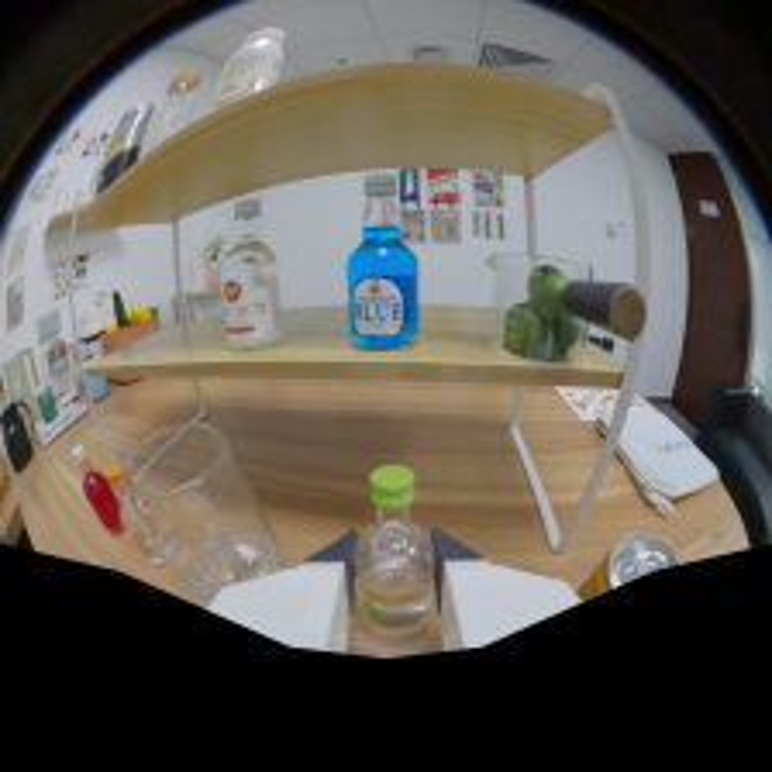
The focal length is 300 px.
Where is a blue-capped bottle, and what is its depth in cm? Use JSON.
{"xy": [380, 273], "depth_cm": 14.4}
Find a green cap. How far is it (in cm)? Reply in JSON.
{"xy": [391, 494], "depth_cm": 9.5}
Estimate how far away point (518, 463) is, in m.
0.311
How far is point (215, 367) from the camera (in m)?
0.161
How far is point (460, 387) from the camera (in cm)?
51.0
